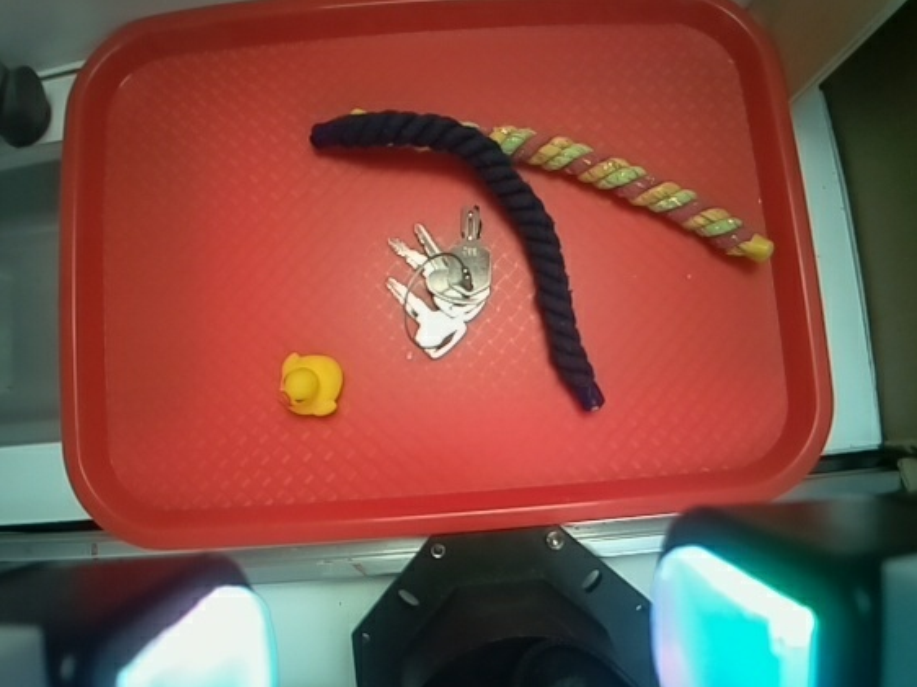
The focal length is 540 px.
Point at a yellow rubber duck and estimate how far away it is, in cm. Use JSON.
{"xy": [310, 387], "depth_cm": 26.6}
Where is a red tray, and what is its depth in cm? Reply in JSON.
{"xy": [168, 470], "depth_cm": 27.5}
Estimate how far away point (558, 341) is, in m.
0.278
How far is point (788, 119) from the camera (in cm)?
28.6
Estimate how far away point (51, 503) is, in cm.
27.7
